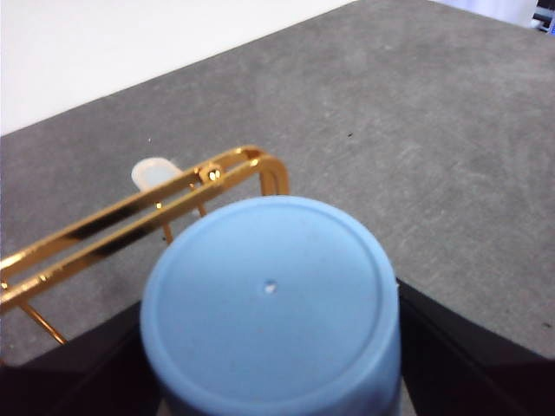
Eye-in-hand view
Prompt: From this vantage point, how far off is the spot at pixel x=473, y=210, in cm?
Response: 34.2 cm.

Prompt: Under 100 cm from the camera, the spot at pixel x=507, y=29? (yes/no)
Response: Yes.

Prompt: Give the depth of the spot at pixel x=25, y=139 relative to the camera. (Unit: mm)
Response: 473 mm.

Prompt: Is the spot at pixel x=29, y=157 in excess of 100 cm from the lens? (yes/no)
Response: No.

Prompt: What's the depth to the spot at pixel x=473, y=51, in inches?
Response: 21.3 in.

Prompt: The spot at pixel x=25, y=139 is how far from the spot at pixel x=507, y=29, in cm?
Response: 67.1 cm.

